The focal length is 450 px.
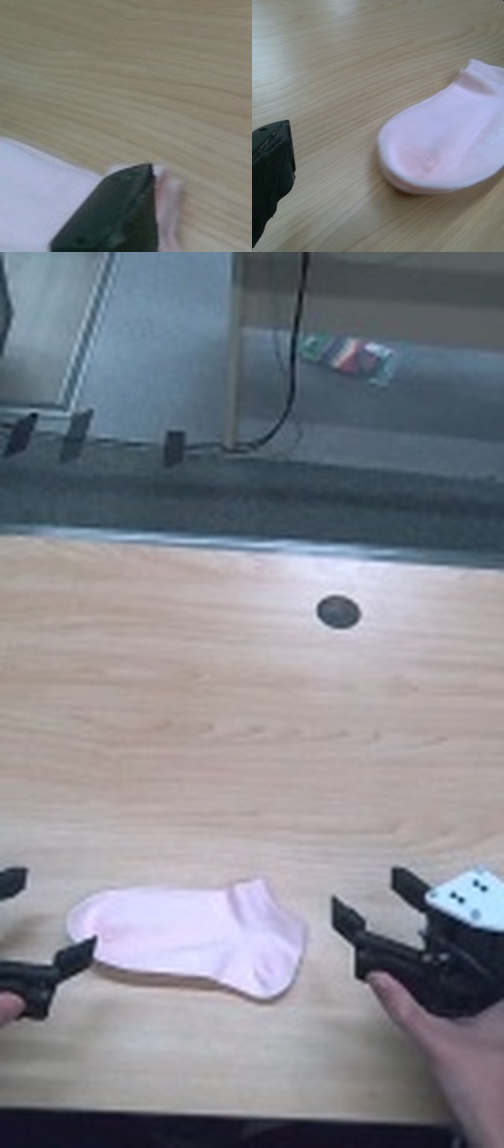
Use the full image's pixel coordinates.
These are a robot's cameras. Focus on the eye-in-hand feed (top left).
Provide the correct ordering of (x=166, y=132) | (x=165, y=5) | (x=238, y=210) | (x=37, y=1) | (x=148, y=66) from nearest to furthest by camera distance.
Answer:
(x=238, y=210) < (x=166, y=132) < (x=148, y=66) < (x=165, y=5) < (x=37, y=1)

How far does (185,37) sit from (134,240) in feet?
0.776

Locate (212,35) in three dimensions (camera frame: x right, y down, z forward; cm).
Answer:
(5.6, -5.9, 29.2)

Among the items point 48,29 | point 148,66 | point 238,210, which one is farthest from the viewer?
point 48,29

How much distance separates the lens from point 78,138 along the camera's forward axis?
25.7 cm

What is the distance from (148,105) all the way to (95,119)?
3.1 cm

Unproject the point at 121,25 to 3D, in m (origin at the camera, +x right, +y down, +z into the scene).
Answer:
(-0.001, -0.072, 0.343)

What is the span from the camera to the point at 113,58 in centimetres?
31.1

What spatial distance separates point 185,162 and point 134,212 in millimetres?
134

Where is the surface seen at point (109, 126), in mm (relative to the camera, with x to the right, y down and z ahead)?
(-8, 0, 256)

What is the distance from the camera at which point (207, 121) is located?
0.229 meters

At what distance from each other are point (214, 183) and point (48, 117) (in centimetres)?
12.3

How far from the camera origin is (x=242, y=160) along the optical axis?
0.199m

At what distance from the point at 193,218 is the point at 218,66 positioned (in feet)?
0.363

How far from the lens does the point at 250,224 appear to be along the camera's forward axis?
0.563 feet

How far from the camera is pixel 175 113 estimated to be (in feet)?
0.802

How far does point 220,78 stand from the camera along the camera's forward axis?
25.4cm

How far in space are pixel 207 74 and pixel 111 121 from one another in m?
0.061

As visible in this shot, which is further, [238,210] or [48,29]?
[48,29]

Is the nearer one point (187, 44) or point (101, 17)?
point (187, 44)

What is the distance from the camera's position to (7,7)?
441mm

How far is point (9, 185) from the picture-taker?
0.779 feet
